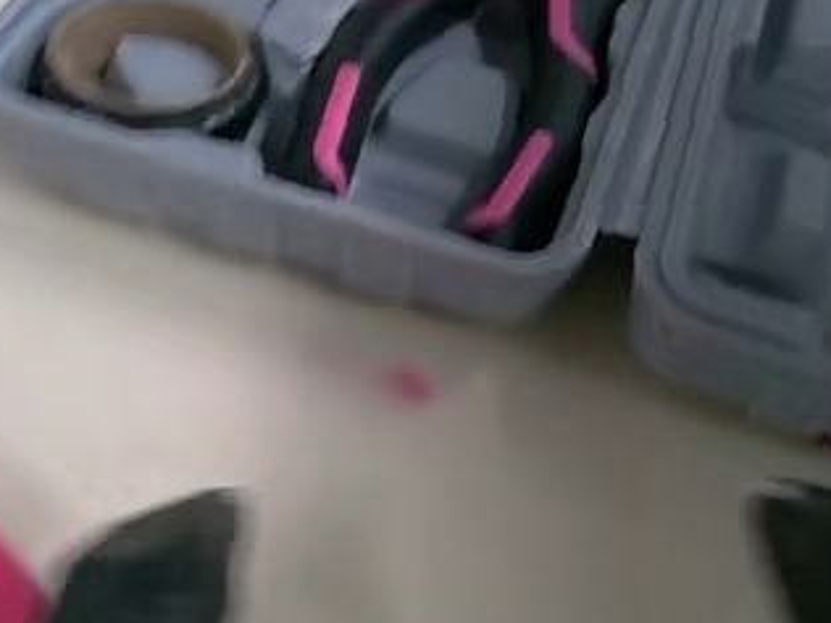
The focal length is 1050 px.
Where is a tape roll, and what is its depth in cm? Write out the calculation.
Location: (77, 72)
Edge pixels: (46, 50), (263, 75)
Span in pixels = √((263 - 46)² + (75 - 50)²) = 218 px
Actual span ≈ 3.8 cm
Distance = focal length · actual span / span in pixels = 1050 · 3.8 / 218 = 18.3 cm
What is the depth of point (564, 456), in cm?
16.5
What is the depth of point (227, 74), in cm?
19.1
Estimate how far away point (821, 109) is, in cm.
21.7
